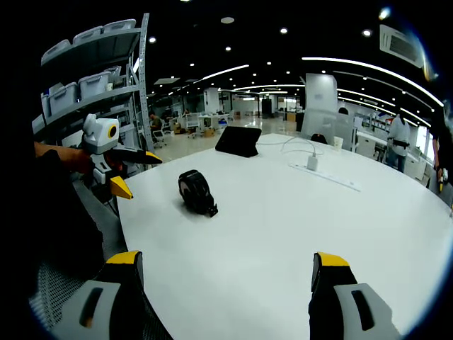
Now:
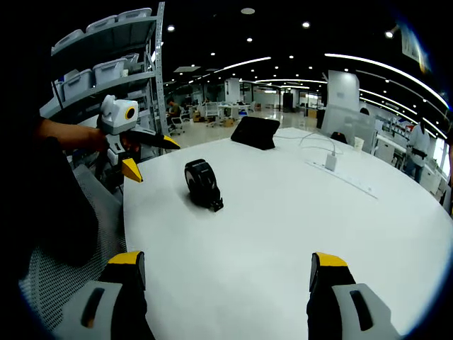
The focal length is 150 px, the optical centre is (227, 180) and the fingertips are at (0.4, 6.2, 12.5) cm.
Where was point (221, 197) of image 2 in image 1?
[215, 204]
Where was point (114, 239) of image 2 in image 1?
[115, 249]
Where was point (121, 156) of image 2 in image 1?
[108, 174]
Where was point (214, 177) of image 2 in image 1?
[207, 185]
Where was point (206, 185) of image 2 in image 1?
[201, 193]
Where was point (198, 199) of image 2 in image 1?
[194, 207]
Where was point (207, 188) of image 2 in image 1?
[201, 196]
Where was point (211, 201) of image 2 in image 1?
[207, 208]
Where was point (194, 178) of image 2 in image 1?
[189, 188]
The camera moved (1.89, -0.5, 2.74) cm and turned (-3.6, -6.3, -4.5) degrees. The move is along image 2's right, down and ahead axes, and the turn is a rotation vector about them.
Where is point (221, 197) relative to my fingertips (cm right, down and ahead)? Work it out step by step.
Same point in image 1: (215, 204)
Lens distortion: small
Corrected for the turn = (215, 204) rotated by (3.6, 6.3, 4.5) degrees = (230, 194)
Disparity in x = 230 - 221 = 9 px, too small to triangulate
Estimated depth ~ 30.4 cm
Right of the camera ~ -1.2 cm
Down from the camera ~ 3.6 cm
Offset = (right, down, depth) - fingertips = (-1.2, 3.6, 30.4) - (0.4, 6.2, 12.5) = (-1.6, -2.6, 17.9) cm
Would the fingertips close on that exact spot? no
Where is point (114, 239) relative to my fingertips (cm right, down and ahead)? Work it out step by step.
Same point in image 1: (115, 249)
Lens distortion: large, but it has little effect on this depth
Corrected for the turn = (115, 249) rotated by (3.6, 6.3, 4.5) degrees = (137, 226)
Disparity in x = 137 - 114 = 23 px
Pixels from centre = 137 - 227 = -90 px
Depth = (focal length * move right - pixels from centre * move ahead) / disparity = (150 * 1.89 - (-90) * 2.74) / 23 = (283.5 - (-246.6)) / 23 = 530.1 / 23 = 23.0 cm
Right of the camera ~ -23.8 cm
Down from the camera ~ 12.3 cm
Offset = (right, down, depth) - fingertips = (-23.8, 12.3, 23.0) - (0.4, 6.2, 12.5) = (-24.2, 6.1, 10.5) cm
Would the fingertips close on that exact spot? no
